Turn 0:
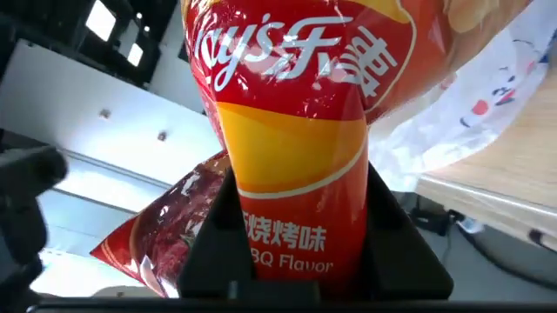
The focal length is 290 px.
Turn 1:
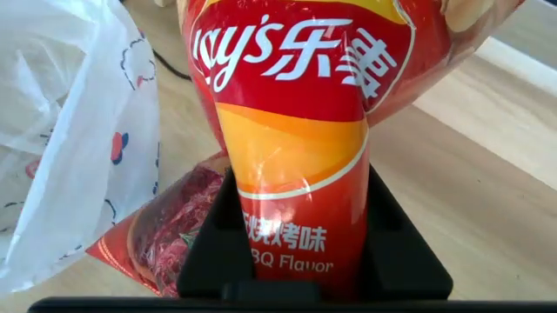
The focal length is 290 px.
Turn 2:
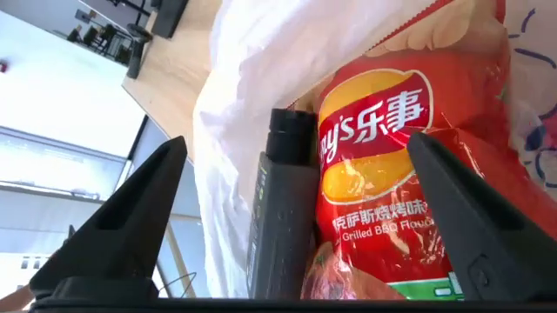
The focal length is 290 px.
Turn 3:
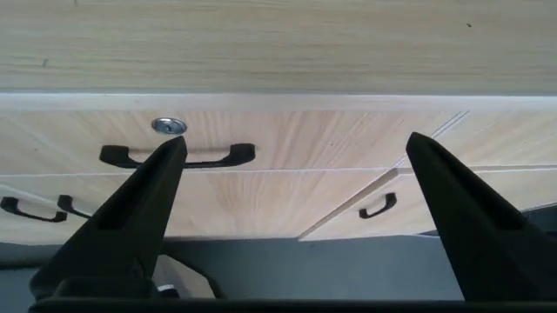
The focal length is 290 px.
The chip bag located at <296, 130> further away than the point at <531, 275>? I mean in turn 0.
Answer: No.
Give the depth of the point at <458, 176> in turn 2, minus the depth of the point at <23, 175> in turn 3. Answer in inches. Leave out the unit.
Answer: -6.7
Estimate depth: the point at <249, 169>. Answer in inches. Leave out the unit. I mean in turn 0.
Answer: 2.7
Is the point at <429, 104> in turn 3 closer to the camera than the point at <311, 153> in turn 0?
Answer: No.
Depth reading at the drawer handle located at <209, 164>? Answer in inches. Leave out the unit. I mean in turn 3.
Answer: 9.2
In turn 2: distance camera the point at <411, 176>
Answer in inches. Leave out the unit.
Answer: 4.6
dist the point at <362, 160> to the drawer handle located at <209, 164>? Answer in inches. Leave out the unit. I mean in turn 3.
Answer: 5.7
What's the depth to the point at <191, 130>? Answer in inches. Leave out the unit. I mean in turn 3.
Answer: 7.6
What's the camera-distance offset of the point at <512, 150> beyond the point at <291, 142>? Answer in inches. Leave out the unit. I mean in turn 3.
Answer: 1.6
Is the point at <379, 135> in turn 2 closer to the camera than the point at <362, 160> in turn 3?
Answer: Yes.
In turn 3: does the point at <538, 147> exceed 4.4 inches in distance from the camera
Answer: Yes.
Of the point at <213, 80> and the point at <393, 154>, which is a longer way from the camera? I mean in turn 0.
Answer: point at <393, 154>
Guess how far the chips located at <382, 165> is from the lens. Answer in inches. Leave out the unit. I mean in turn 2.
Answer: 4.9
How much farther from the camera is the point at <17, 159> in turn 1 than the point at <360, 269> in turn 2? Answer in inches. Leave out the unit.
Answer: 5.0
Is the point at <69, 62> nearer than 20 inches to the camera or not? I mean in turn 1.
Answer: Yes.
